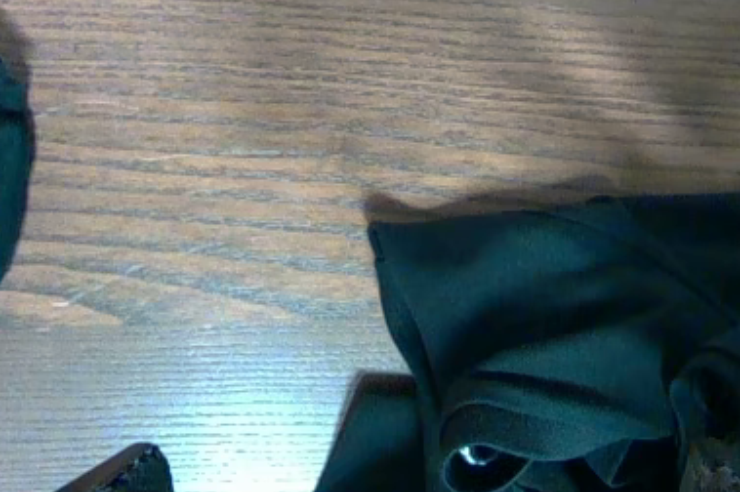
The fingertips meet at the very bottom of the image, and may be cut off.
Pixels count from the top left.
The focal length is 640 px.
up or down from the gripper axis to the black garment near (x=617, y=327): Down.
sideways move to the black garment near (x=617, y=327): 8.0 centimetres to the right.
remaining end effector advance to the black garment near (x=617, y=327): 13.6 centimetres.
